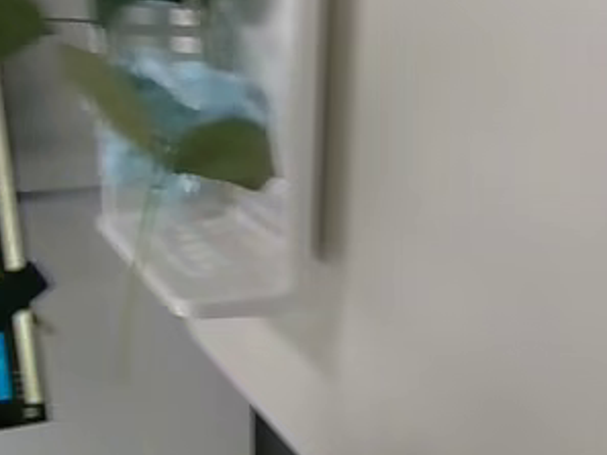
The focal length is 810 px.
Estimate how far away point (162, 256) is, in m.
0.72
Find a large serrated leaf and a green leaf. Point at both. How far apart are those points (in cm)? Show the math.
Large serrated leaf: at (111, 94), depth ≈ 66.8 cm
Green leaf: at (244, 154), depth ≈ 69.1 cm
Offset across the image ≈ 11.7 cm
Depth offset = 69.1 - 66.8 = 2.3 cm
Straight-line distance = √(offset across the image² + depth offset²) = √(11.7² + 2.3²) = 11.9 cm
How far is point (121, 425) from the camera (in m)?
2.59
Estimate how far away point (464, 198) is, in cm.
48.7
